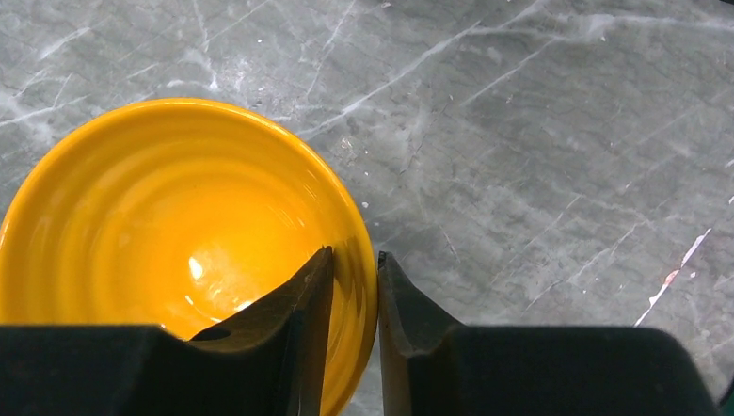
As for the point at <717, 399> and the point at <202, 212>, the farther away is the point at <717, 399>.
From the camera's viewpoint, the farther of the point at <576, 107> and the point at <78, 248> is the point at <576, 107>.
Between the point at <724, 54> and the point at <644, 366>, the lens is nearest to the point at <644, 366>.
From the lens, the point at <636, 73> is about 206 millimetres away.
